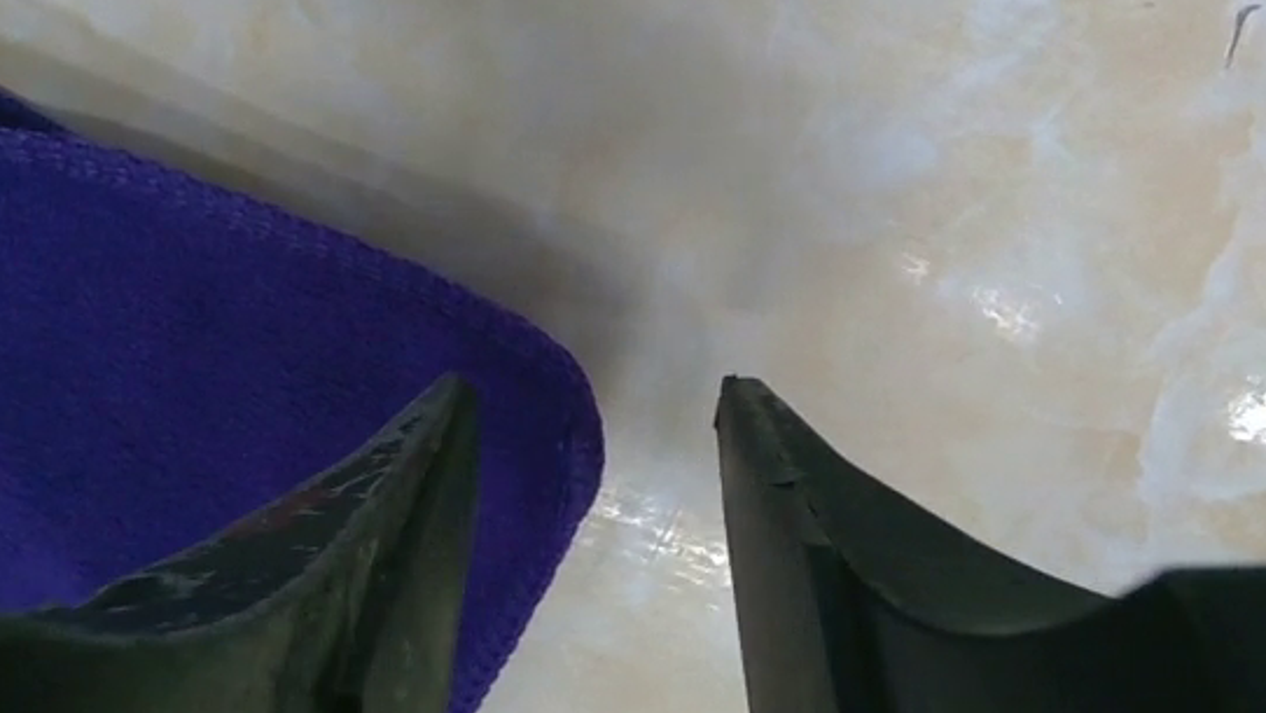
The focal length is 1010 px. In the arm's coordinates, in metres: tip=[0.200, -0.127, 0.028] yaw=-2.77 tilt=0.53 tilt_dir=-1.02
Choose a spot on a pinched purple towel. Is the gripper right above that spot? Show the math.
Pinched purple towel: at (36, 351)
Where the gripper would land: (618, 341)
Error right in the image ≈ -0.095 m
Error up in the image ≈ -0.003 m
Image right, in the arm's axes = (cos(yaw), sin(yaw)) = (cos(-2.77), sin(-2.77)) = (-0.932, -0.363)
Image up, in the arm's axes = (-sin(yaw), cos(yaw)) = (0.363, -0.932)
Move = error right · image right + error up · image up = -0.095 · (-0.932, -0.363) + (-0.003) · (0.363, -0.932) = (0.087, 0.037) m
Target = tip + move = (0.200, -0.127) + (0.087, 0.037) = (0.287, -0.090) m
Length of the move = √(0.087² + 0.037²) = 0.095 m
Lined up (within 0.02 m)? 0.095 ≥ 0.02, so no
